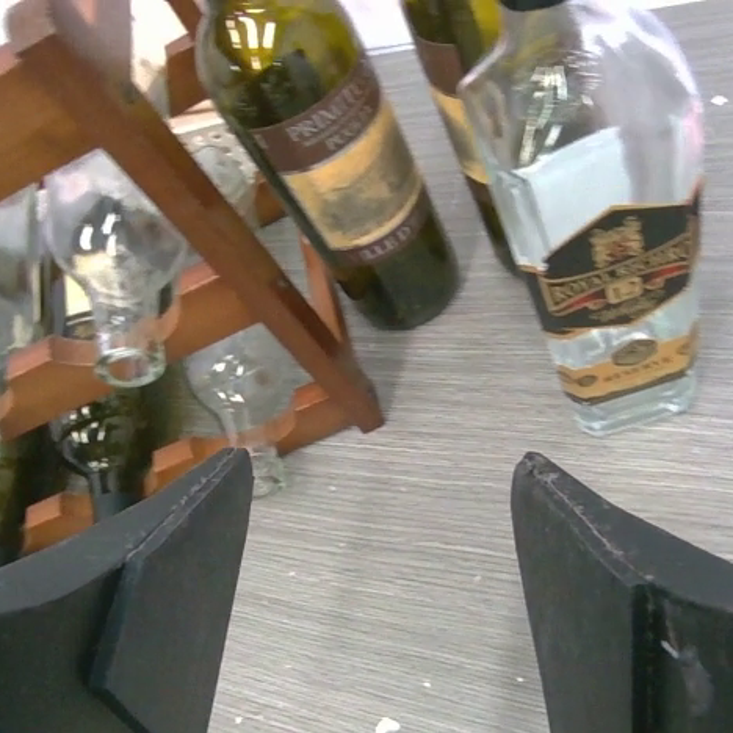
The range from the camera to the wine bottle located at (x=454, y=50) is 0.285 m.
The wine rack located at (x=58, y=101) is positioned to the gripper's left.
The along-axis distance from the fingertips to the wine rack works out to 0.123 m.
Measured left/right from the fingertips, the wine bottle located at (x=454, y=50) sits 0.031 m right.
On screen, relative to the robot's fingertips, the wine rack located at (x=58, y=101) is higher.
